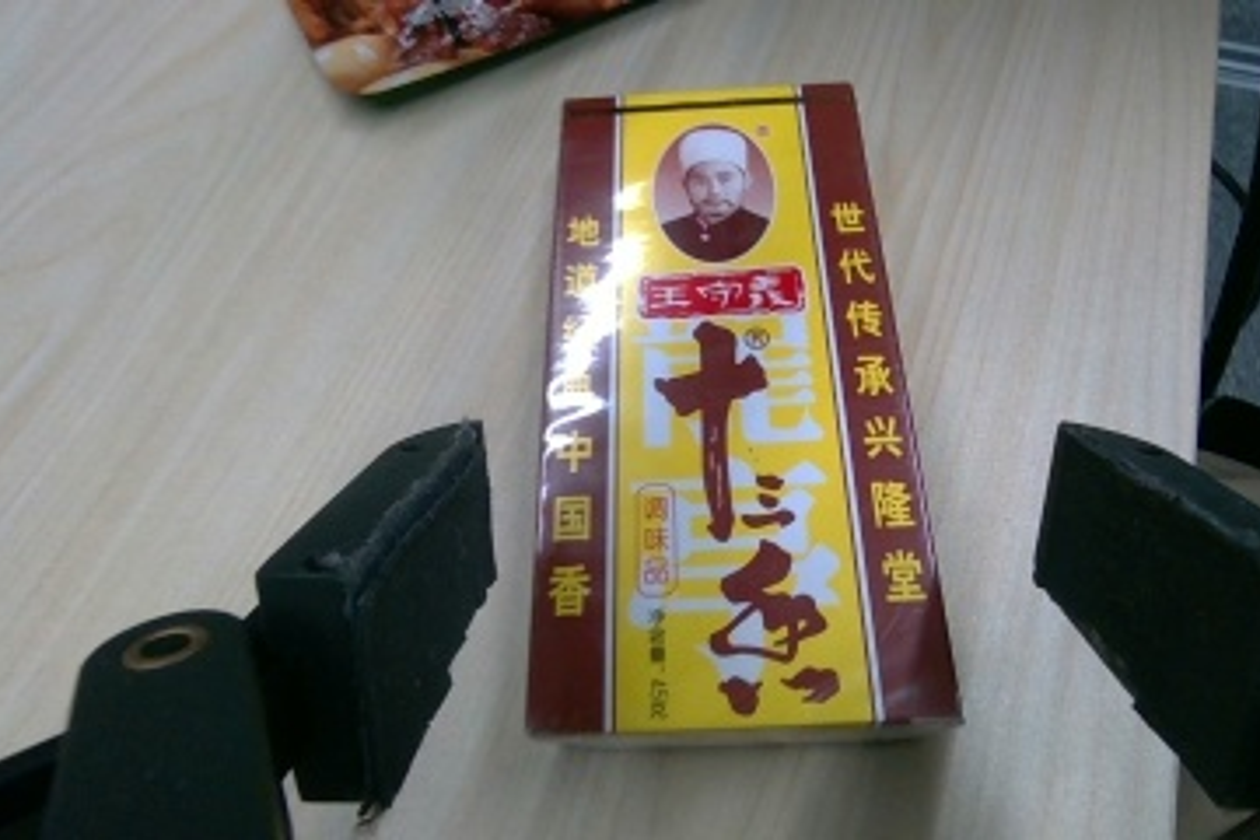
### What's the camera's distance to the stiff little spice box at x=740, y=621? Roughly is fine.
10 cm

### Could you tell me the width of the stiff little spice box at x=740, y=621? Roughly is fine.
6 cm

